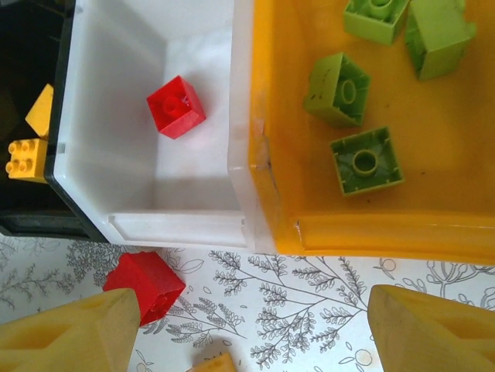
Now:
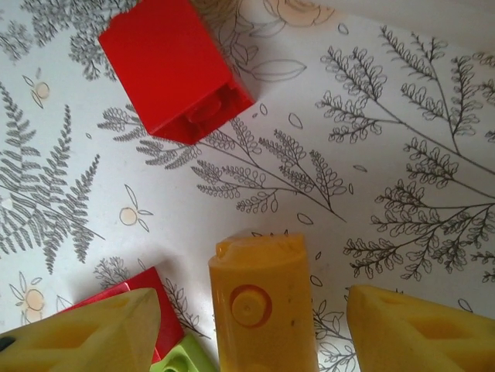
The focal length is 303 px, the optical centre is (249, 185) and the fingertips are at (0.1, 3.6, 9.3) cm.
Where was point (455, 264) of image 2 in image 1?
[305, 346]
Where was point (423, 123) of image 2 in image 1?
[263, 274]
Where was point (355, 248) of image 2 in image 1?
[255, 352]
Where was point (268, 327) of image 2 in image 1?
out of view
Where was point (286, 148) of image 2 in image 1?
[207, 306]
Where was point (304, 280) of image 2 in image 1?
out of view
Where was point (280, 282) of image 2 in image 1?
out of view
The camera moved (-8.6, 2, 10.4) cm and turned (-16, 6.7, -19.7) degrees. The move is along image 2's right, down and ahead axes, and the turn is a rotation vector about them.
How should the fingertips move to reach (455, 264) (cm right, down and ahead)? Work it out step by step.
In image 1: (305, 346)
Lens distortion: small
With the camera's turn undone = (305, 346) rotated by (16, -6.7, 19.7) degrees = (228, 253)
Parallax in x = 228 - 455 = -227 px
Pixels from centre = 228 - 249 = -21 px
Depth = (focal length * move right - pixels from centre * move ahead) / parallax = (303 * (-8.6) - (-21) * 10.4) / (-227) = (-2605.8 - (-218.4)) / (-227) = -2387.4 / (-227) = 10.5 cm
Right of the camera = (x - centre x) * depth / focal length = (455 - 249) * 10.5 / 303 = 7.1 cm
Down from the camera = (y - centre y) * depth / focal length = (264 - 185) * 10.5 / 303 = 2.7 cm
From the fingertips = (right, down, depth) - fingertips = (7.1, 2.7, 10.5) - (0.1, 3.6, 9.3) = (7.0, -0.9, 1.2) cm
Would closing now pinch that exact spot? no
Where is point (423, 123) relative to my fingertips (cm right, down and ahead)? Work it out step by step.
In image 1: (263, 274)
Lens distortion: small
With the camera's turn undone = (263, 274) rotated by (16, -6.7, 19.7) degrees = (213, 182)
Parallax in x = 213 - 423 = -210 px
Pixels from centre = 213 - 249 = -36 px
Depth = (focal length * move right - pixels from centre * move ahead) / parallax = (303 * (-8.6) - (-36) * 10.4) / (-210) = (-2605.8 - (-374.4)) / (-210) = -2231.4 / (-210) = 10.6 cm
Right of the camera = (x - centre x) * depth / focal length = (423 - 249) * 10.6 / 303 = 6.1 cm
Down from the camera = (y - centre y) * depth / focal length = (123 - 185) * 10.6 / 303 = -2.2 cm
From the fingertips = (right, down, depth) - fingertips = (6.1, -2.2, 10.6) - (0.1, 3.6, 9.3) = (6.0, -5.8, 1.3) cm
Would closing now pinch that exact spot? no
